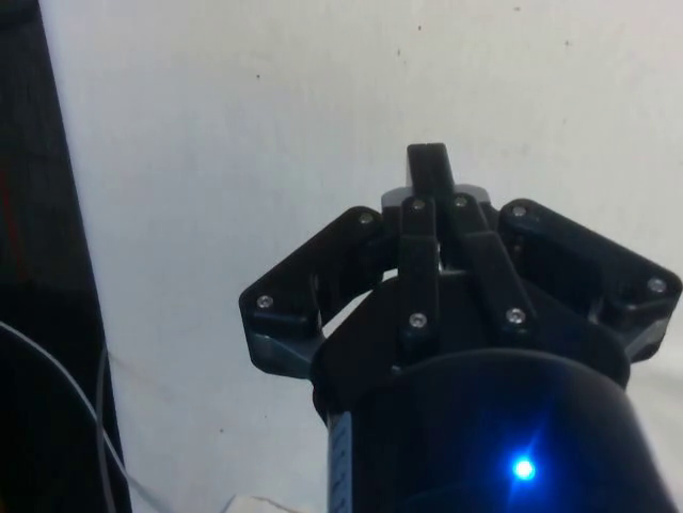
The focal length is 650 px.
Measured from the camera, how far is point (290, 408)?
0.72 meters

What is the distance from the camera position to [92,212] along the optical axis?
24.22 inches

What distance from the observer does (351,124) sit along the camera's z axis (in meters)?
0.55

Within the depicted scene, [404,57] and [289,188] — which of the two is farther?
[289,188]

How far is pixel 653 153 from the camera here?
535 millimetres

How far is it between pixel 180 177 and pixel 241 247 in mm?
85

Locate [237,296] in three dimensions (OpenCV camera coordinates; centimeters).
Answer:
(-10.6, 2.9, 64.9)

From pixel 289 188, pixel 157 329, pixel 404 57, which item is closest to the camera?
pixel 404 57

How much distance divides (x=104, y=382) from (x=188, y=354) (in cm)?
13.0

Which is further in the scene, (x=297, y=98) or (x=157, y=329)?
(x=157, y=329)

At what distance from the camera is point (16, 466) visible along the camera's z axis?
1.61 m

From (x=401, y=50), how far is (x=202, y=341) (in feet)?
1.17

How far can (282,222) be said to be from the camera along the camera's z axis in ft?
1.97

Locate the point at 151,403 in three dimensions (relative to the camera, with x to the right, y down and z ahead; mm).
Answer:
(-216, 152, 734)

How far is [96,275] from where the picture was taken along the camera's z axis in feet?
2.14

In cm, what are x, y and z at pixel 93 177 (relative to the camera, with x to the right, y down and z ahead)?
(-22.8, -8.2, 59.6)

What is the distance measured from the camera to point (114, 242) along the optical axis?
0.63 metres

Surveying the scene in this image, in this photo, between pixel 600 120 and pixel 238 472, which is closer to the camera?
pixel 600 120

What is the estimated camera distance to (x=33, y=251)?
159.7 cm

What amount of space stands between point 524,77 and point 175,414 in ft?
1.68

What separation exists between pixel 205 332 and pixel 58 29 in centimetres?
31.1

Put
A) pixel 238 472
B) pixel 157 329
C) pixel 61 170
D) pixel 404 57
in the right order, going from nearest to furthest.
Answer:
1. pixel 404 57
2. pixel 157 329
3. pixel 238 472
4. pixel 61 170

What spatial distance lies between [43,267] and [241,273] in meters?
1.18
